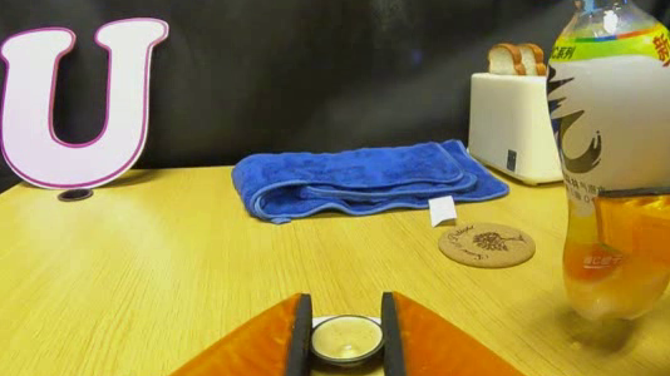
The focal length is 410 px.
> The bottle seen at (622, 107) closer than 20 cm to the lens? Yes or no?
Yes.
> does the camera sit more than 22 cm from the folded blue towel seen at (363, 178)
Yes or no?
Yes.
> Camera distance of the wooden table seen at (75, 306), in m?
0.242 m.
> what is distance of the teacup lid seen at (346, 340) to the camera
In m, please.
0.135 m.
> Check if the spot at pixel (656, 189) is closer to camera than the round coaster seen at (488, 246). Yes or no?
Yes.
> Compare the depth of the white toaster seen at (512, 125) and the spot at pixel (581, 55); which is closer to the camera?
The spot at pixel (581, 55).
